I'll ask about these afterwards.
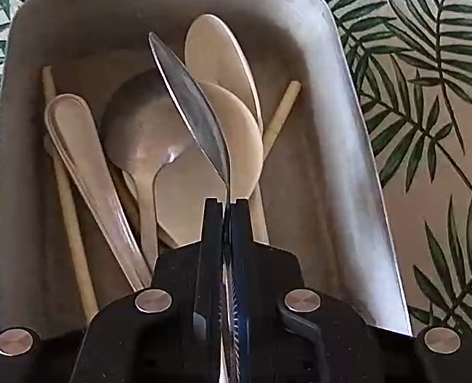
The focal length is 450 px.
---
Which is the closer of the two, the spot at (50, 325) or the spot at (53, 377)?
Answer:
the spot at (53, 377)
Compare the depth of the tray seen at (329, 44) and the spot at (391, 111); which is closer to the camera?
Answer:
the tray seen at (329, 44)
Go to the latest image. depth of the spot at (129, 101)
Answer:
173 mm
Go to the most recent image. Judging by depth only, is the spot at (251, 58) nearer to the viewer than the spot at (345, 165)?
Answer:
no
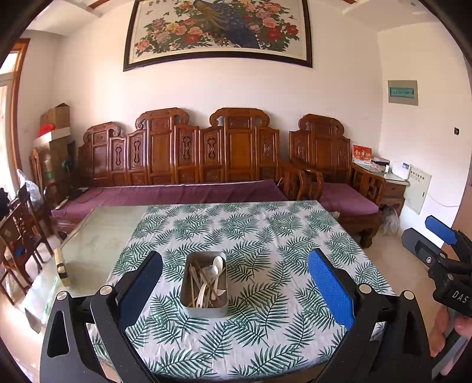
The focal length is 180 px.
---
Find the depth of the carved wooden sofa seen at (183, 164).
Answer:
1515 mm
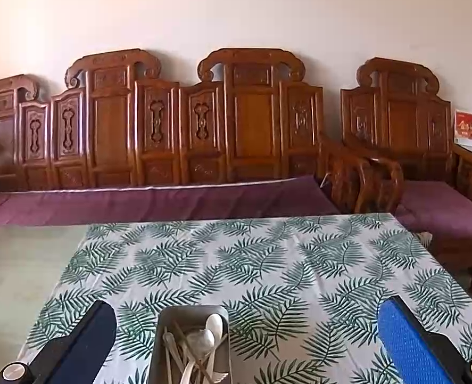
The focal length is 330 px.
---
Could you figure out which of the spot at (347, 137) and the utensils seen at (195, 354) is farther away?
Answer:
the spot at (347, 137)
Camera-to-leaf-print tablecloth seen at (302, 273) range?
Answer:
725 mm
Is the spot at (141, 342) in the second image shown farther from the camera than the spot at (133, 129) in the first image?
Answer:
yes
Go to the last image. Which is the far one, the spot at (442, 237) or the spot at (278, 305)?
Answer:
the spot at (442, 237)
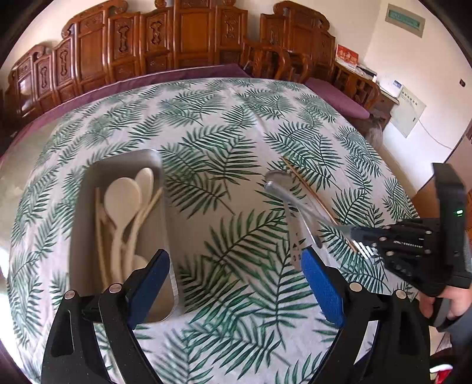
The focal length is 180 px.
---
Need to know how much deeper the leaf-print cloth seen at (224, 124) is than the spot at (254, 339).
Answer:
200 mm
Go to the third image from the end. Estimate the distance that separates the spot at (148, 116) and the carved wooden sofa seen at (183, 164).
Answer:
573 mm
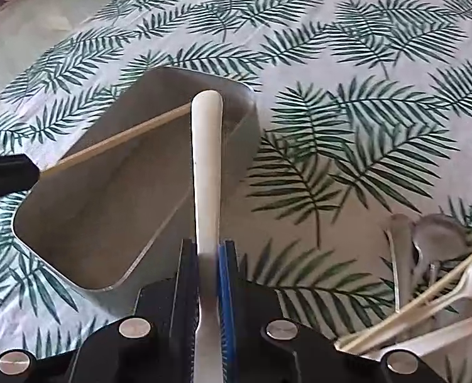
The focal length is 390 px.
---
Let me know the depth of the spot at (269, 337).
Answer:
82 mm
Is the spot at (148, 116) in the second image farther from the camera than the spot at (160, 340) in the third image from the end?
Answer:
yes
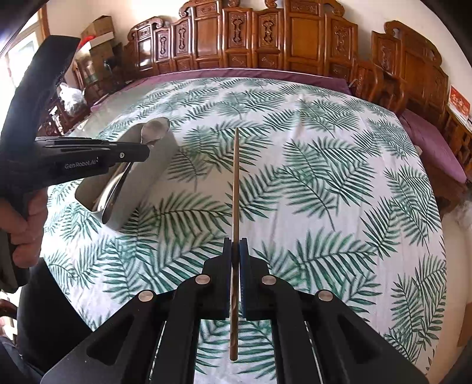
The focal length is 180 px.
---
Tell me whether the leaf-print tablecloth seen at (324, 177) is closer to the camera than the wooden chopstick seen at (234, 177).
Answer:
no
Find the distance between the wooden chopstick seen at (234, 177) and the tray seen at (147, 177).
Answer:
185 mm
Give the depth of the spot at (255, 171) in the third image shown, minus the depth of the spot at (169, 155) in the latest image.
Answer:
1283 mm
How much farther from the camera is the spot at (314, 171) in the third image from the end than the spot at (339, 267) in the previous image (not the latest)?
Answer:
43 mm
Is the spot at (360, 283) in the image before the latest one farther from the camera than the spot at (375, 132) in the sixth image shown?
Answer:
no
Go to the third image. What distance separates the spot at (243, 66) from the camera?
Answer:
1513 mm
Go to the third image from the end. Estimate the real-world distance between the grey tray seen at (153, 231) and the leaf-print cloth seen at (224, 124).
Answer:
258 mm
